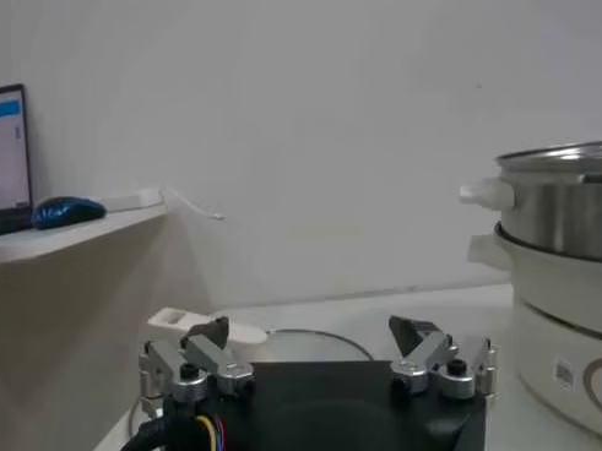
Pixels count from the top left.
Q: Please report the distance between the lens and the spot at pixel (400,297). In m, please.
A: Looks like 0.690 metres.
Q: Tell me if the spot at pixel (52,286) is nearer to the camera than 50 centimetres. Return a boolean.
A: False
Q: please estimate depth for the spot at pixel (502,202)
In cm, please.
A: About 36.0 centimetres.
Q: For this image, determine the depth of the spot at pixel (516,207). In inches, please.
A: 13.8 inches or so.
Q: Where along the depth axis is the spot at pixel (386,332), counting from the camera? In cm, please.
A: The depth is 56.7 centimetres.
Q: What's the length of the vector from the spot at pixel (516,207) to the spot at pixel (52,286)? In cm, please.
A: I'd say 82.3 centimetres.
